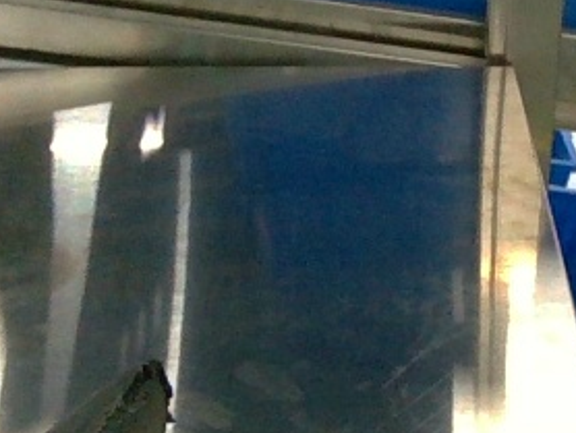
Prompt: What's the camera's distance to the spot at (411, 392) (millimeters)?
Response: 394 millimeters

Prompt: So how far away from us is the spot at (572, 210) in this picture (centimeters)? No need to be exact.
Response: 130 centimeters

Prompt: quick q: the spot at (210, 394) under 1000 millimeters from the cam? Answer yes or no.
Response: Yes

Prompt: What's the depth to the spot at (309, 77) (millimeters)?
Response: 738 millimeters

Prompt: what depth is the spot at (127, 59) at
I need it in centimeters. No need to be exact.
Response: 80 centimeters

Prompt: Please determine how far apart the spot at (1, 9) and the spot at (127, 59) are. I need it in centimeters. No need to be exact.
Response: 12 centimeters

